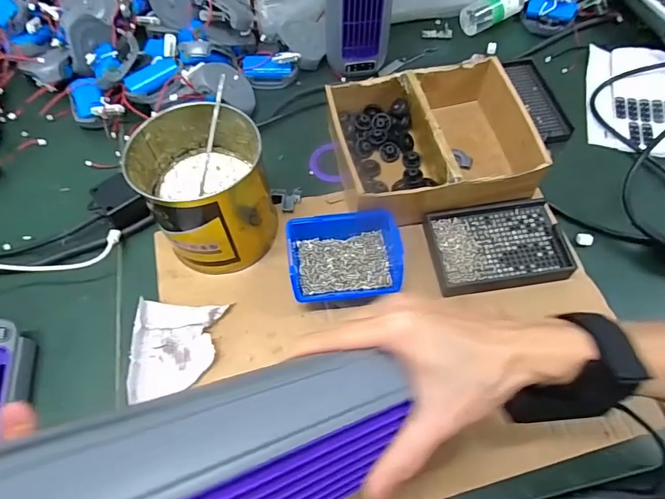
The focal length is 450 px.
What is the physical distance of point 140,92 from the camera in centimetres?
54.9

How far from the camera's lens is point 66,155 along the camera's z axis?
55.5 centimetres

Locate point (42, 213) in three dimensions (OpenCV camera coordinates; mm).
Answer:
(-334, -42, 514)

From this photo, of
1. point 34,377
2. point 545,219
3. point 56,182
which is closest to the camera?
point 34,377

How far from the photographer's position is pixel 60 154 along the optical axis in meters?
0.56

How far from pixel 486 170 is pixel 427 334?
331mm

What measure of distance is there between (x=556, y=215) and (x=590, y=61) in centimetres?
28.0

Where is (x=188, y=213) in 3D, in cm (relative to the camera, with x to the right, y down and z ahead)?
(-13.4, -3.4, 41.7)

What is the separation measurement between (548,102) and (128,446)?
23.65 inches

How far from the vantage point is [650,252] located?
476mm

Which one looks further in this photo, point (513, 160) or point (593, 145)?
point (593, 145)

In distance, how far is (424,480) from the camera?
37.7cm

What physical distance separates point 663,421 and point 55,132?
0.74 meters

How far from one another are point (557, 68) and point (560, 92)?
0.05 meters

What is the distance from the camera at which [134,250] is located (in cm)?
48.5

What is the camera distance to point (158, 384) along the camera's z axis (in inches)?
15.85

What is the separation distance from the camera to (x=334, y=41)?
1.904 ft

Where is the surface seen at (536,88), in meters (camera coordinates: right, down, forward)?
(0.269, -0.212, 0.589)

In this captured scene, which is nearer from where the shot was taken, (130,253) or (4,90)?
(130,253)

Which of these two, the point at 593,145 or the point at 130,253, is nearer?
the point at 130,253

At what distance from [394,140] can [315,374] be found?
14.06 inches

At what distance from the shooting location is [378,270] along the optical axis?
45.3cm

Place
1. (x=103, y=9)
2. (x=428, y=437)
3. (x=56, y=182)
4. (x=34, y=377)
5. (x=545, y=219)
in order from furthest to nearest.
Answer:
(x=103, y=9)
(x=56, y=182)
(x=545, y=219)
(x=34, y=377)
(x=428, y=437)
